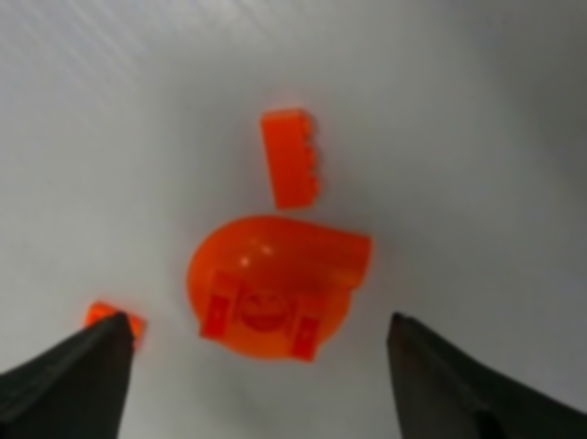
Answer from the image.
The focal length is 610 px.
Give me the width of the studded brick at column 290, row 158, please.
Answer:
0.013 m
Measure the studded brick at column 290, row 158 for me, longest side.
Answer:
0.025 m
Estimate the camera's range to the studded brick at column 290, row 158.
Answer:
0.150 m
